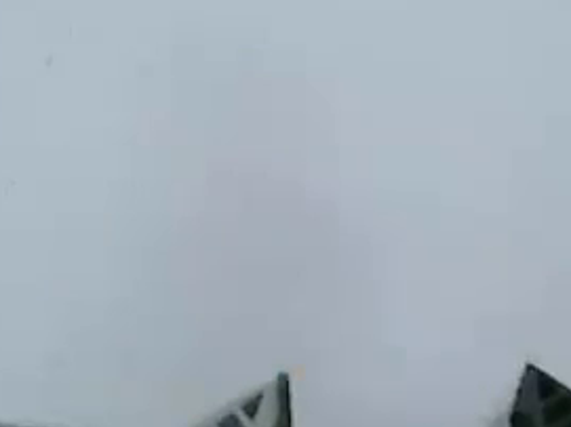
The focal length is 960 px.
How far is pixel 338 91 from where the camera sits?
0.381 m

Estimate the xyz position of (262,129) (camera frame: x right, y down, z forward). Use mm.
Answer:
(-9, -34, 388)

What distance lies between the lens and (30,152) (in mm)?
391

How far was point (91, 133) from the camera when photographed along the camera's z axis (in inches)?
15.26

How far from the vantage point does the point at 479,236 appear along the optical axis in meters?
0.416

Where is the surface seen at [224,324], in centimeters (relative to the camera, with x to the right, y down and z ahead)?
(-2.8, 5.1, 44.1)

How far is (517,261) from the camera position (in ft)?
1.390

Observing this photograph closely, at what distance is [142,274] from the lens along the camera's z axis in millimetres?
427

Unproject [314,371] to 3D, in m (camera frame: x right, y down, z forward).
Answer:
(0.014, 0.075, 0.454)

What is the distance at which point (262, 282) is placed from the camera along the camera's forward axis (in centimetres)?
43.1

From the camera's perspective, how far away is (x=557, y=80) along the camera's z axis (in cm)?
37.9

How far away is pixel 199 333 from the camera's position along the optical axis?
444 mm
